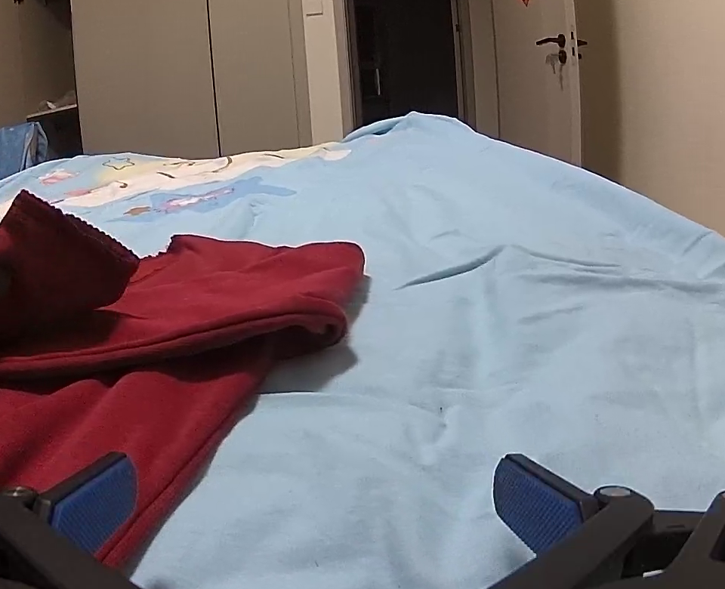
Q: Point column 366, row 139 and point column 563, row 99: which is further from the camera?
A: Point column 563, row 99.
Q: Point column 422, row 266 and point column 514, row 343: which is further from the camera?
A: Point column 422, row 266.
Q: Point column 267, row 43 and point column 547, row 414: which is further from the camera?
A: Point column 267, row 43.
